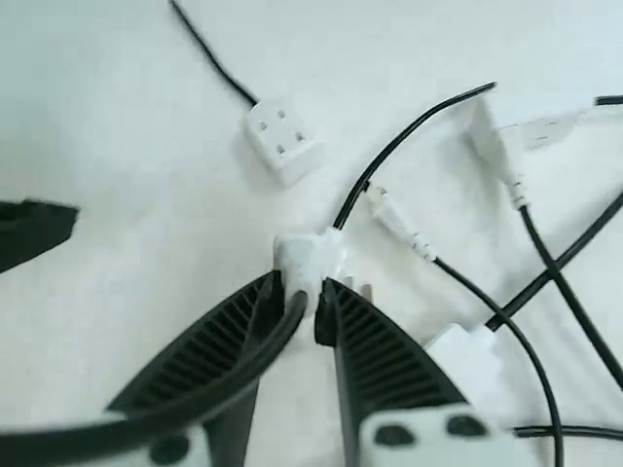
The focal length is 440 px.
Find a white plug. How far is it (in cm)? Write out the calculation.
Position in the image: (282, 138)
Opposite edges: (261, 157), (304, 121)
Span in the image = √((304 - 261)² + (157 - 121)²) = 56 px
Physical span ≈ 3.2 cm
Depth = focal length × physical span / span in the image = 440 × 3.2 / 56 = 25.1 cm
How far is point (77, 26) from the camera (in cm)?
34.3
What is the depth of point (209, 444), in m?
0.07
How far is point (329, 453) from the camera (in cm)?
19.1
